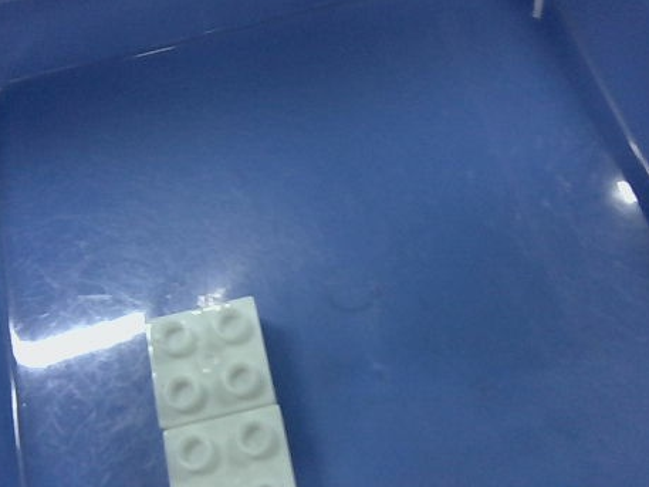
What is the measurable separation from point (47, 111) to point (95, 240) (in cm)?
5.9

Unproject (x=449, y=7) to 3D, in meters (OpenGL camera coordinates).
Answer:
(0.048, 0.091, -0.260)

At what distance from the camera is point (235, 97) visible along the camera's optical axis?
245 mm

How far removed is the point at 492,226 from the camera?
221mm

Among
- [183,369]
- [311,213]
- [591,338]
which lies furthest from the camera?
[311,213]

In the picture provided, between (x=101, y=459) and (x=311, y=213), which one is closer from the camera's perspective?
(x=101, y=459)

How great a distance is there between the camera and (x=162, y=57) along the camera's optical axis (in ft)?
0.833

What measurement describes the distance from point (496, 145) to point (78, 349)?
156mm

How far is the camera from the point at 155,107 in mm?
244

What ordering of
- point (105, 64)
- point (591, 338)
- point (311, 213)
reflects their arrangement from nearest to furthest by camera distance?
point (591, 338)
point (311, 213)
point (105, 64)

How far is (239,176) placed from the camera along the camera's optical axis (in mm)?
231

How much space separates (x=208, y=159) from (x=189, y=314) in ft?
0.219

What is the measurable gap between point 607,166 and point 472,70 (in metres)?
0.059

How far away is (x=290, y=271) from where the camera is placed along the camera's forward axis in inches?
8.50

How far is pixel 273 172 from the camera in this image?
232 millimetres

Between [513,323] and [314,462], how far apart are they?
0.075 m

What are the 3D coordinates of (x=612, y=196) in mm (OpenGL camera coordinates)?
(96, 16, -224)

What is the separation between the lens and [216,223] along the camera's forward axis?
22.4cm

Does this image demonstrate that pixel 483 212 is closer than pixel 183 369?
No

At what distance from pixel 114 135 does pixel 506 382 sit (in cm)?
15.9

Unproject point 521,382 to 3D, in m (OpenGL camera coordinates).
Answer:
(0.060, -0.042, -0.199)

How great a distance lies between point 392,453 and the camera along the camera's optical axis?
0.192 meters

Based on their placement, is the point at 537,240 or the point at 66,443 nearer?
the point at 66,443
